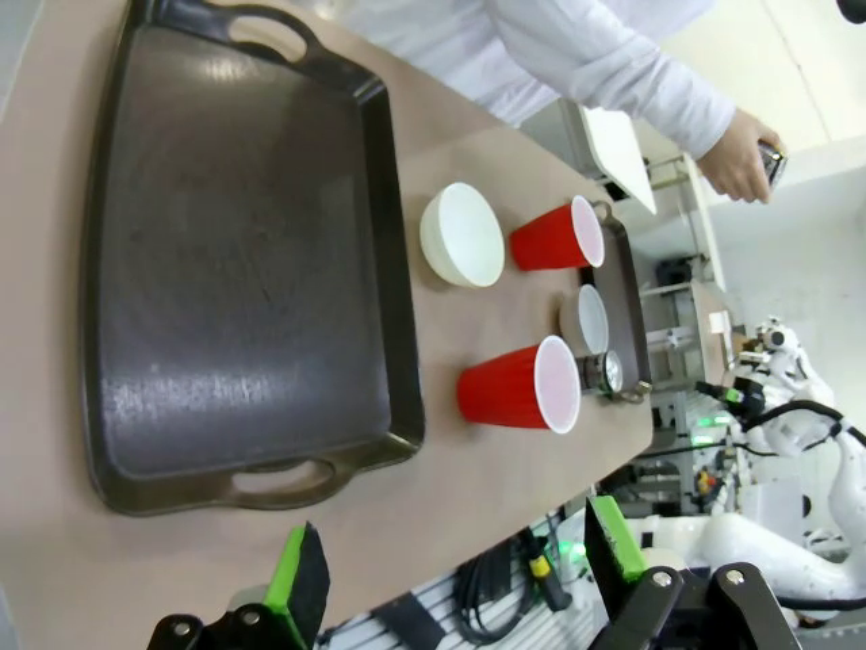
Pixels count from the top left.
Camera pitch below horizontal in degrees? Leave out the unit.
38
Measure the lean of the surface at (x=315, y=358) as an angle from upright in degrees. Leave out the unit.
90
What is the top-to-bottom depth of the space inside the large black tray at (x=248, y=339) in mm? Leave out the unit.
22
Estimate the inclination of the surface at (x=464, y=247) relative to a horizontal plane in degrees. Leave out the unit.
2
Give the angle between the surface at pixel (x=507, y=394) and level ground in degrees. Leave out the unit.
80
